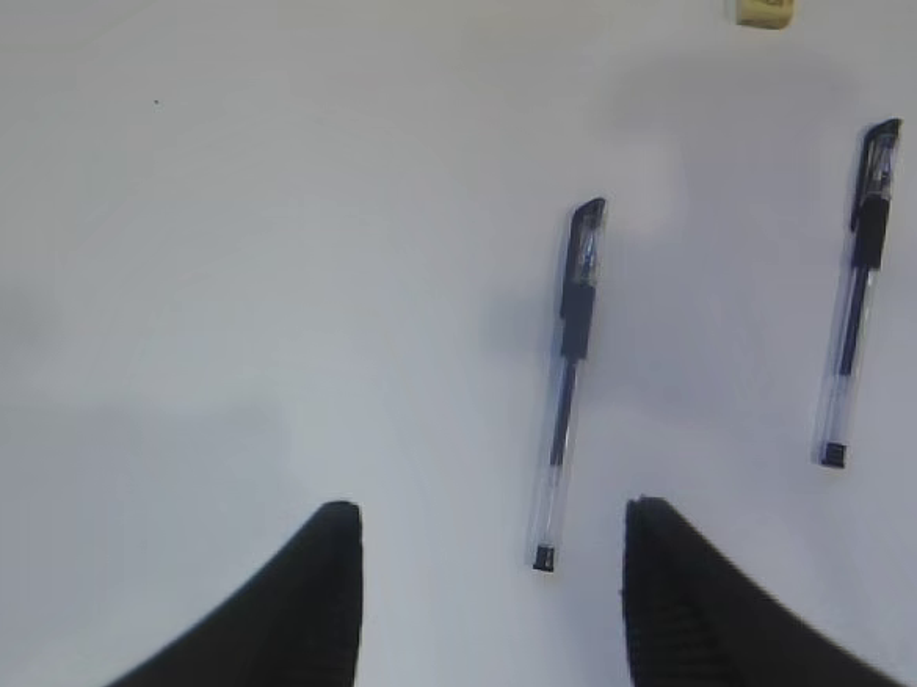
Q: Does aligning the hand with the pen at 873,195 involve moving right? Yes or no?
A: Yes.
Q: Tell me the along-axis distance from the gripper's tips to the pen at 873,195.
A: 22.4 cm.
